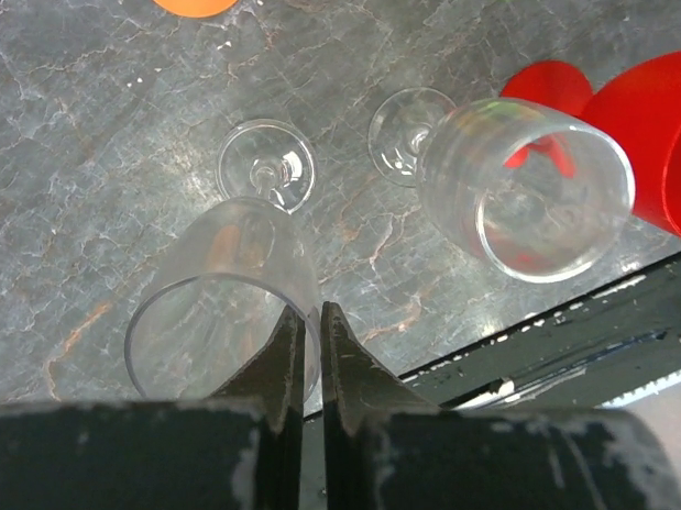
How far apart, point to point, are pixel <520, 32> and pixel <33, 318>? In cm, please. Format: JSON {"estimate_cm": 39.8}
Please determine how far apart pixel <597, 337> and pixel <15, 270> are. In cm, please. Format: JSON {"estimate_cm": 46.4}
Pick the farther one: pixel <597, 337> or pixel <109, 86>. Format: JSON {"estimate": "pixel <597, 337>"}
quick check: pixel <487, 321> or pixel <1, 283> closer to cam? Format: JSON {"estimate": "pixel <1, 283>"}
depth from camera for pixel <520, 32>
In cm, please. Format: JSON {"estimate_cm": 31.6}
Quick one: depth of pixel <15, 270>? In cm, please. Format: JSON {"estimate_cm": 32.7}
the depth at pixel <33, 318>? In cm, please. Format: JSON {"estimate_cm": 34.2}
